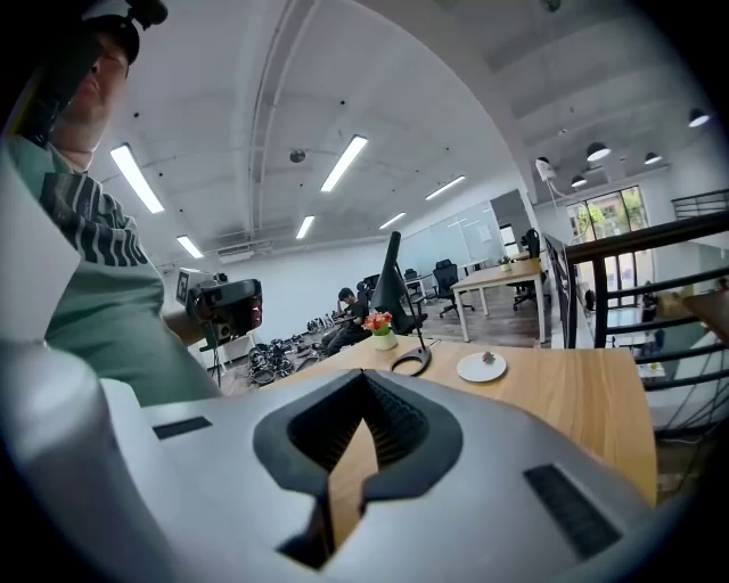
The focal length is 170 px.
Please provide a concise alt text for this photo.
A fisheye view from a gripper shows a wooden table in a bright, open workspace with people nearby.
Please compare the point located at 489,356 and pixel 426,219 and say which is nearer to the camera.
point located at 489,356
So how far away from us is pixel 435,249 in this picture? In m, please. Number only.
5.67
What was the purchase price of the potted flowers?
The photo cannot show that.
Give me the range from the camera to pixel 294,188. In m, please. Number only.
3.50
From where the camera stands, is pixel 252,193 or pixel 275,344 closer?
pixel 252,193
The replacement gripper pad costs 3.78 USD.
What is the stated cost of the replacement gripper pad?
The stated cost of the replacement gripper pad is 3.78 USD.
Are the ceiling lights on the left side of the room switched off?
No, those ceiling lights are switched on.
